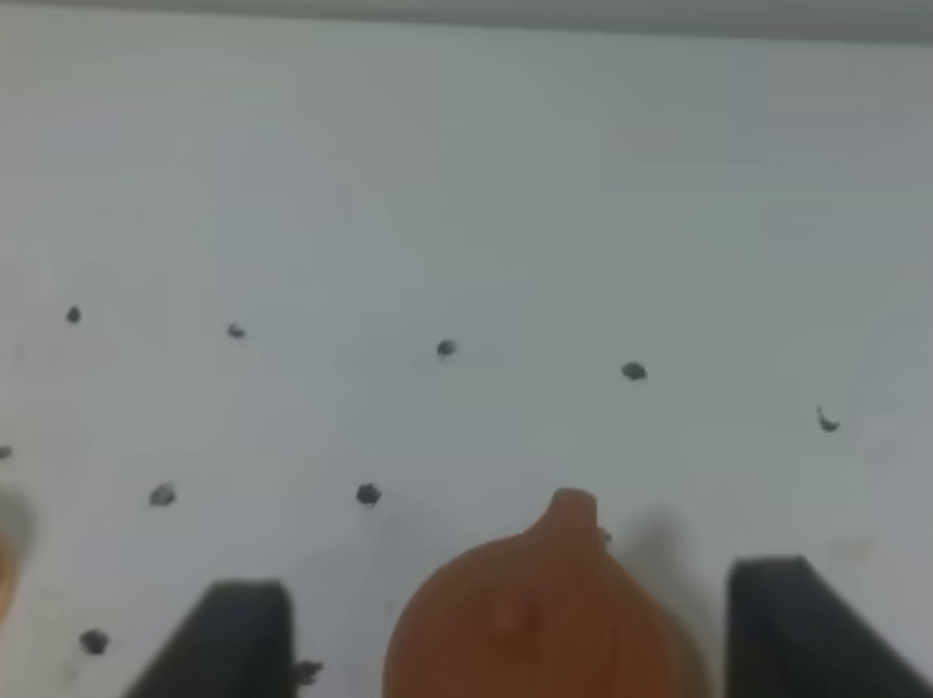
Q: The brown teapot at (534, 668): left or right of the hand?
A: To center on the brown teapot at (534, 668), the arm must translate right.
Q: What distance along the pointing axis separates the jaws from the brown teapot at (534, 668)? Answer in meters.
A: Along the gripper's pointing direction, the brown teapot at (534, 668) lies ahead of the fingertips by 0.248m.
